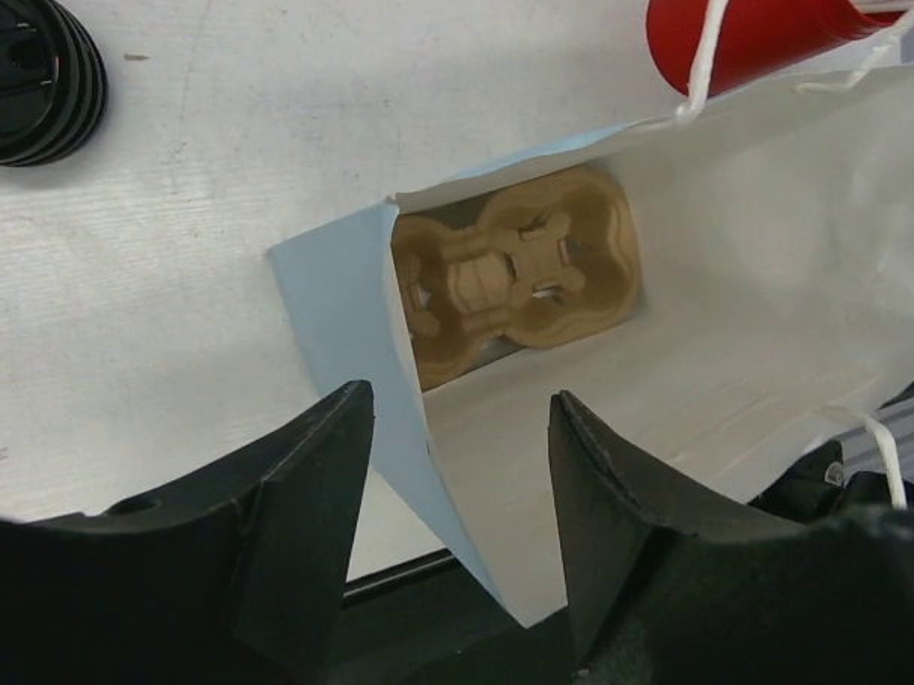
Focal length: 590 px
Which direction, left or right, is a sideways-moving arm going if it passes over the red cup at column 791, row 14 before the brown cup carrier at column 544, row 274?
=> left
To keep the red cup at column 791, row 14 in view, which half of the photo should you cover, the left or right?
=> left
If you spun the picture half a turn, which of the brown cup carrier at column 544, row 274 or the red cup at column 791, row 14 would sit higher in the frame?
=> the brown cup carrier
